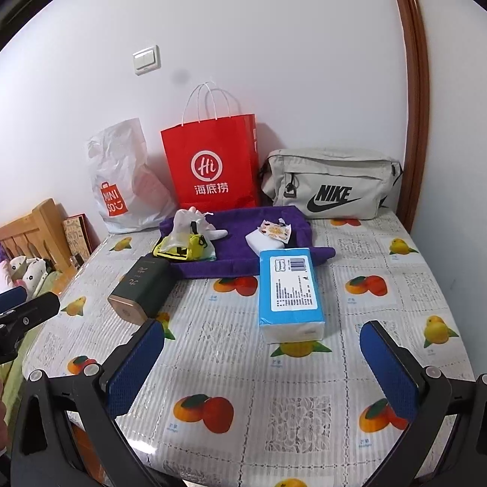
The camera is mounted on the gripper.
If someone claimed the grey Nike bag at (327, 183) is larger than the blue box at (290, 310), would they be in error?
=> No
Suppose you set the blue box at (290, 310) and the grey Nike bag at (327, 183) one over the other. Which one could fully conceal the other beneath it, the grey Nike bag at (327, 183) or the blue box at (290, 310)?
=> The grey Nike bag
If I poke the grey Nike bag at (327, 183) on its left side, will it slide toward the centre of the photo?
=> No
